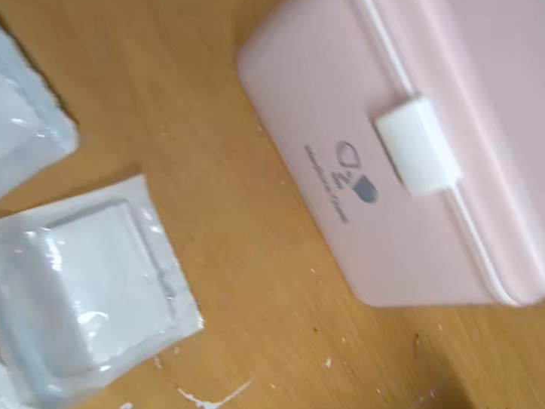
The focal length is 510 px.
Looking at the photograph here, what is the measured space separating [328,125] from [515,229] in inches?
4.82

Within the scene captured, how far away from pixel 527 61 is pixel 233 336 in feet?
0.740

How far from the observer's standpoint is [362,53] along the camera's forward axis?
0.277 metres

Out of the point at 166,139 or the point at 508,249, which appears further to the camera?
the point at 166,139

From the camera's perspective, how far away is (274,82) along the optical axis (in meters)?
0.341

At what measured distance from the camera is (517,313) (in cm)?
49.9

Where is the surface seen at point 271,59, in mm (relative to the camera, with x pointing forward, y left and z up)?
(333, 0, 85)

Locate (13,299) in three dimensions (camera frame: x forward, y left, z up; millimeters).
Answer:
(254, 132, -46)

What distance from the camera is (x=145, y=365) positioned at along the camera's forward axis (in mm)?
292

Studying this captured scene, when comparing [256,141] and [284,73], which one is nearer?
[284,73]

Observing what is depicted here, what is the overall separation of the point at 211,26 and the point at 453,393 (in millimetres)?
342

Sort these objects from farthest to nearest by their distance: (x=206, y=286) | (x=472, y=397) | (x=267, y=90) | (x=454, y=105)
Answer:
1. (x=472, y=397)
2. (x=267, y=90)
3. (x=206, y=286)
4. (x=454, y=105)

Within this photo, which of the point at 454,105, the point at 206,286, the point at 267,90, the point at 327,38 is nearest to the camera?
the point at 454,105

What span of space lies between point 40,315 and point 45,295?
0.010 m

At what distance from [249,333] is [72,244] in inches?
4.93

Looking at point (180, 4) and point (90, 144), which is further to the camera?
point (180, 4)

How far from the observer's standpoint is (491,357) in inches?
18.38

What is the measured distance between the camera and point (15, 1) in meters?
0.293

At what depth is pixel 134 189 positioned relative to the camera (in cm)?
30.6

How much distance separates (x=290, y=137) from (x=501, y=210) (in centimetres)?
14.7

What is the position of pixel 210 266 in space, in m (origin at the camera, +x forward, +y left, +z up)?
(0.328, 0.040, -0.039)

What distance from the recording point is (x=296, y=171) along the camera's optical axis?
0.364 m

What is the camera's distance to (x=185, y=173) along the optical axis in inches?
13.02
